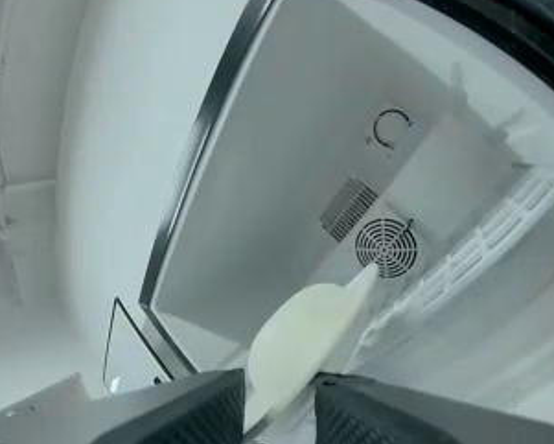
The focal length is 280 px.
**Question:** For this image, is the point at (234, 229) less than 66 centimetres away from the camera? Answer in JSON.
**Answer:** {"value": true}

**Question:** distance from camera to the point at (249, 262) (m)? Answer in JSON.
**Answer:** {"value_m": 0.407}

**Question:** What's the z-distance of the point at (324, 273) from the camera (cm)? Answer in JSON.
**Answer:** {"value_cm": 39.9}

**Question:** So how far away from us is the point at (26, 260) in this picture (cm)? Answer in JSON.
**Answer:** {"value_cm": 210.0}

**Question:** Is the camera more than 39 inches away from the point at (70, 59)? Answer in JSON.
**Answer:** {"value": true}

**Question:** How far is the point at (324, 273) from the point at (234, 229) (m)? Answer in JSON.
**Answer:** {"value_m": 0.164}

